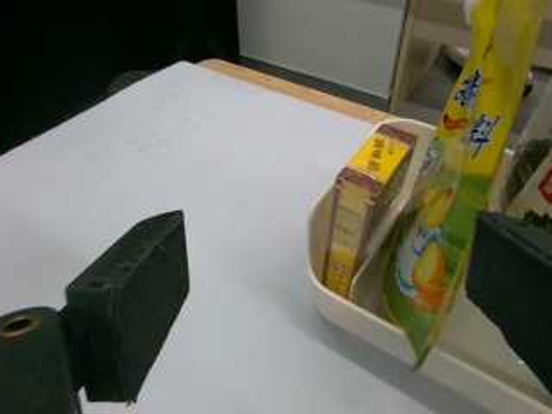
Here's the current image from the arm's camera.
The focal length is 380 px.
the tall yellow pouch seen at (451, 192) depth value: 7 in.
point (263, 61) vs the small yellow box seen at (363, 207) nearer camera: The small yellow box seen at (363, 207).
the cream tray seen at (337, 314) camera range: 10 in.
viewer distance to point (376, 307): 10 in.
